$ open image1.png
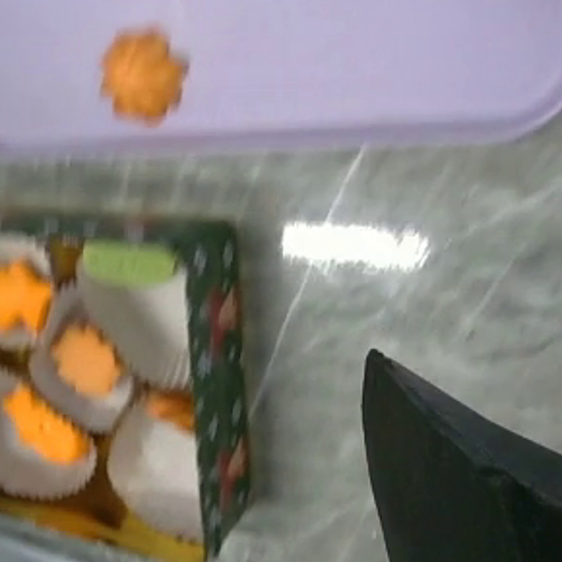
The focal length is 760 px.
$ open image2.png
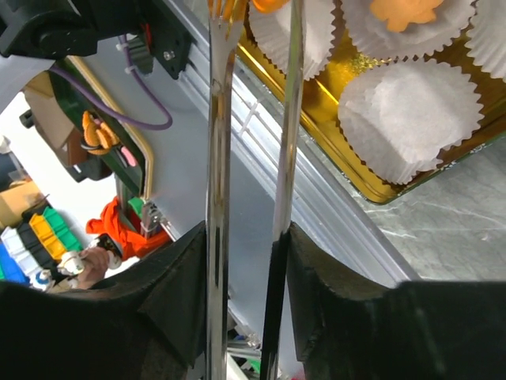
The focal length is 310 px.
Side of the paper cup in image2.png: right.
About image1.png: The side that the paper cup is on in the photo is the left.
